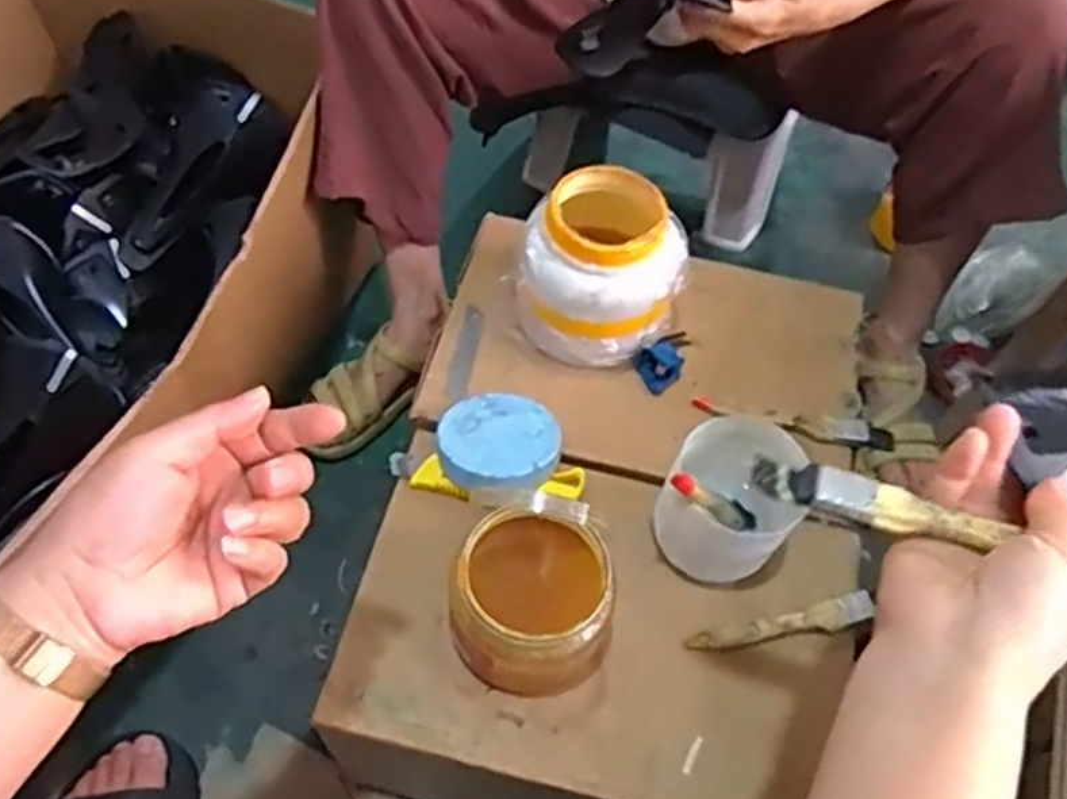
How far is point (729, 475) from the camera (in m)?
0.612
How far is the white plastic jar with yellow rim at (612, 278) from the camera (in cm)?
74.3
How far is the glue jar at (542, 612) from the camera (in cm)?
61.3
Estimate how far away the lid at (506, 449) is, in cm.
70.1
